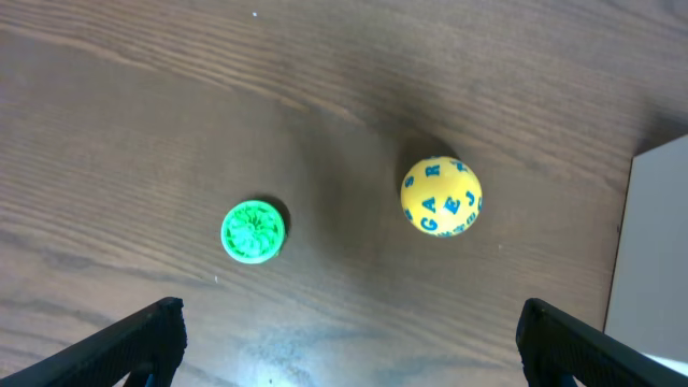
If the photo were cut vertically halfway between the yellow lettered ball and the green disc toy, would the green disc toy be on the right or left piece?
left
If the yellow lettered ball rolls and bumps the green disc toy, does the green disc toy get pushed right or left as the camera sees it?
left
